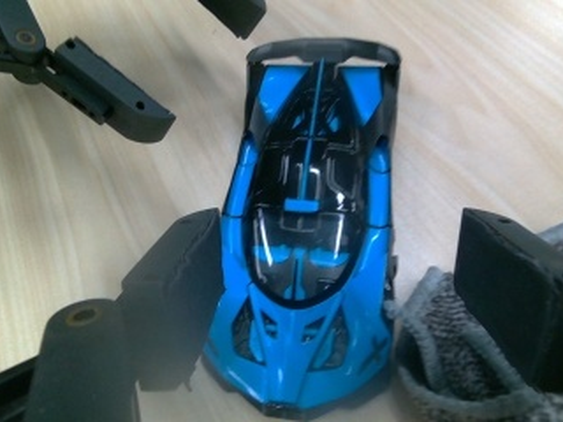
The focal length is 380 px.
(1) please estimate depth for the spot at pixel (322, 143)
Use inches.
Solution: 5.8 in
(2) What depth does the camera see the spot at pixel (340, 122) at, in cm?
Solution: 15.1 cm
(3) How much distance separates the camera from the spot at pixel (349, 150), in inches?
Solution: 5.7 in
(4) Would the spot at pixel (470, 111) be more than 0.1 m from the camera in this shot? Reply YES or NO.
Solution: YES
